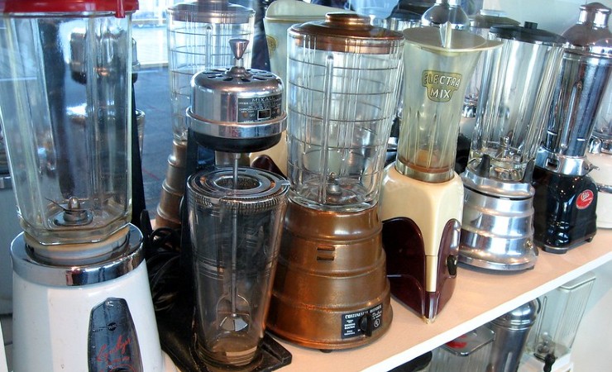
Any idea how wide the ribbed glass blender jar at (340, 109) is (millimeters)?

130 mm.

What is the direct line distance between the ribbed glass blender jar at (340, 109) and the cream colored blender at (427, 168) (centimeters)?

13.5 cm.

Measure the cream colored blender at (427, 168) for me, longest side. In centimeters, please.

36.1 cm.

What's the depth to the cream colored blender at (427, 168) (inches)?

43.7 in.

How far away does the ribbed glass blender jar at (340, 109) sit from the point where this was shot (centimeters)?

108.6 cm.

